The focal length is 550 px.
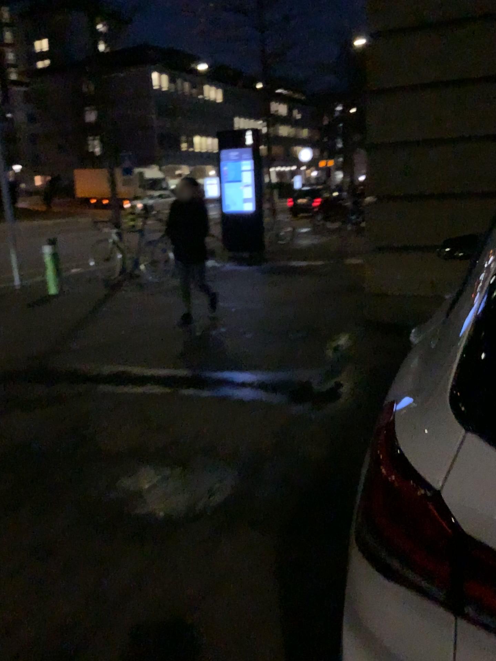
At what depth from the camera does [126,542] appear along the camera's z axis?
234cm

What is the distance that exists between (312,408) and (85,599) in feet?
6.77

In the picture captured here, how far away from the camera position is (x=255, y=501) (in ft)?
8.64

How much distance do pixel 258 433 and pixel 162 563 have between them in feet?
4.12

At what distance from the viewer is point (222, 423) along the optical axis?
11.5 ft

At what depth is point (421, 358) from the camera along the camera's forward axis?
3.76ft

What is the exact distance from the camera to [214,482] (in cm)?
280

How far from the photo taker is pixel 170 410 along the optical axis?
3713mm

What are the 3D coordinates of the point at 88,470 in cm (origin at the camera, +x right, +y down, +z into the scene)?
(-84, 78, 293)

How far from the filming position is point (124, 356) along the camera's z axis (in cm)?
484

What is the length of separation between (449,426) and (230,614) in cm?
144

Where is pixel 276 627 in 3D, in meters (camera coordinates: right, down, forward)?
(0.10, 1.03, 1.87)

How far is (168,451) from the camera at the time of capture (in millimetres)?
3129

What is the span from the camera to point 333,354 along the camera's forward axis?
15.7 ft

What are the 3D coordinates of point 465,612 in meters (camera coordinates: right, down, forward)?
(0.31, 0.42, 0.80)
